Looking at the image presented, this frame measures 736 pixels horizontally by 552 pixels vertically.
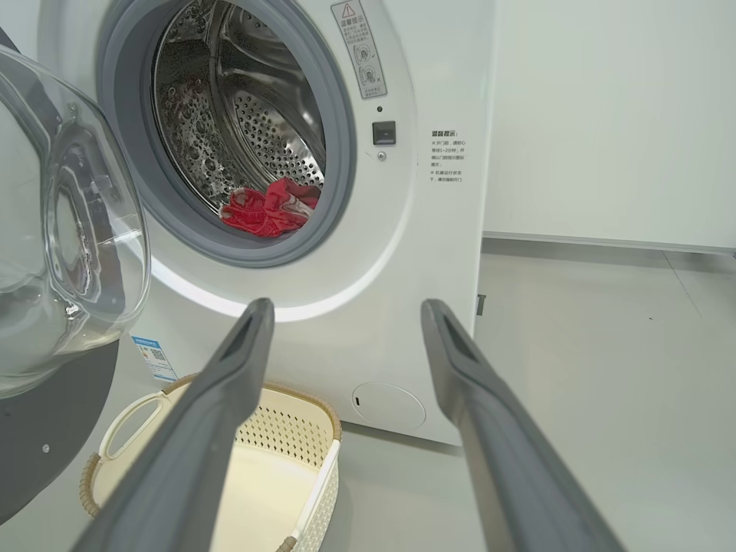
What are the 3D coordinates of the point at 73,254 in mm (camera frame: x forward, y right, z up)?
(260, -220, 16)

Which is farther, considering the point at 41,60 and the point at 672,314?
the point at 672,314

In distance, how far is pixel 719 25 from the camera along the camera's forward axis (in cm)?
63.5

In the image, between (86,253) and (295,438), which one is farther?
(295,438)

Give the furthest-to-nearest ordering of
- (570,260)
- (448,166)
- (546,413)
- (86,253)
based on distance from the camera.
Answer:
(570,260)
(546,413)
(448,166)
(86,253)

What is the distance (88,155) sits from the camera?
0.960 ft

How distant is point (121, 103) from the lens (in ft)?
1.328

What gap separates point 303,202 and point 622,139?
26.41 inches

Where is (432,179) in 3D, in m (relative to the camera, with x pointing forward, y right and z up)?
(0.339, 0.056, 0.085)

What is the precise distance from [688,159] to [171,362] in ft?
3.420

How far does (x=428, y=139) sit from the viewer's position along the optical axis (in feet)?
1.057

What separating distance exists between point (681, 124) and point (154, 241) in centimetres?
94.3

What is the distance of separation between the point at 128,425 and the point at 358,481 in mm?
318

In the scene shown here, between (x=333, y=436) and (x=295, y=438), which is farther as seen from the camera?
(x=295, y=438)

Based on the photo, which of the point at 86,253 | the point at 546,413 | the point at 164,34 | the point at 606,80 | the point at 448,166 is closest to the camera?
the point at 86,253

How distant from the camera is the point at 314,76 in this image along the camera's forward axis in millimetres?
327

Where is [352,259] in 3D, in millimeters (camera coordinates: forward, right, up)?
(428, -19, 18)

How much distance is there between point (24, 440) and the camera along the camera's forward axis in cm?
24.8

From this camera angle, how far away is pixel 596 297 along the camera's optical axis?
0.853 m

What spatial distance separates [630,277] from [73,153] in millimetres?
1049

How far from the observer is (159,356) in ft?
2.032

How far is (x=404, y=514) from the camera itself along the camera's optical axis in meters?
0.487

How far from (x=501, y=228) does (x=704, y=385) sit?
1.598ft
